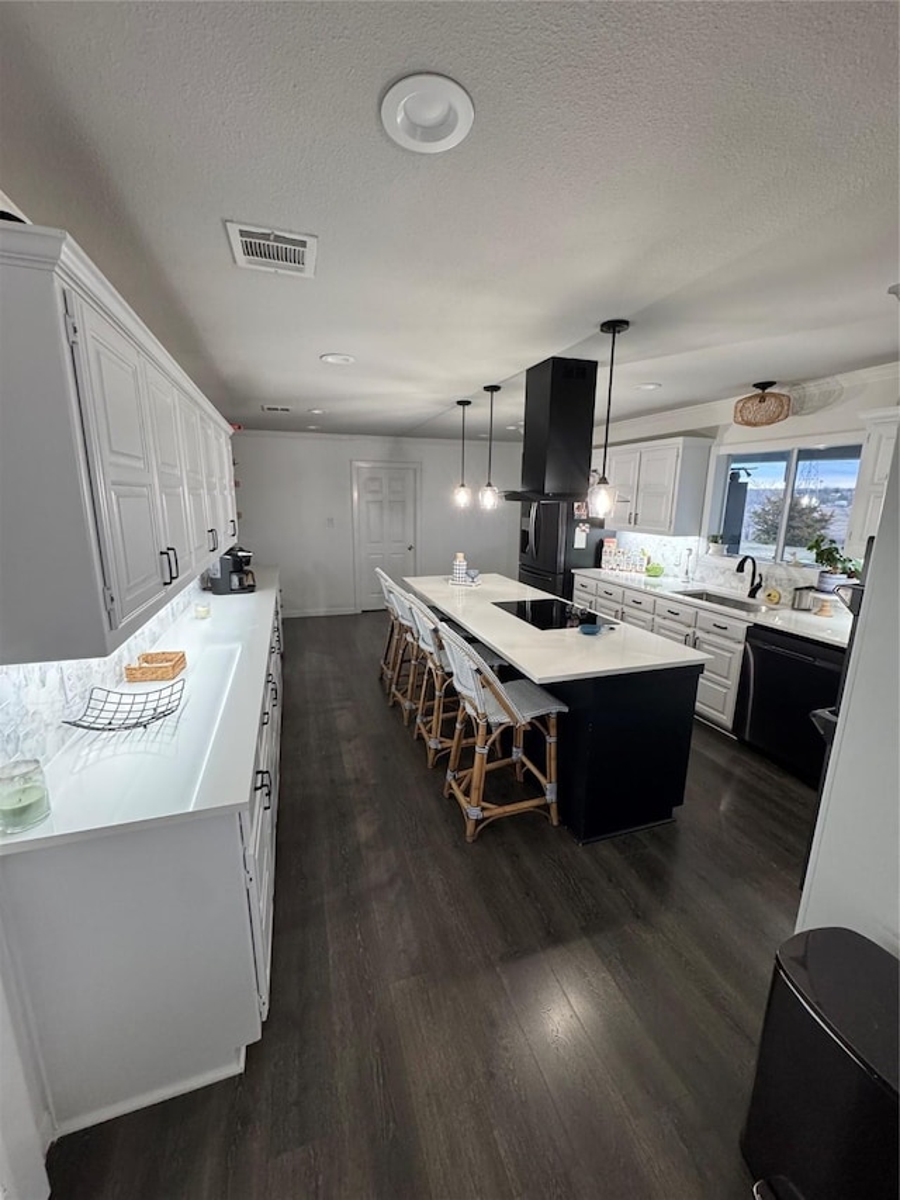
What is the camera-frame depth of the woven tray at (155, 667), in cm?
218.0
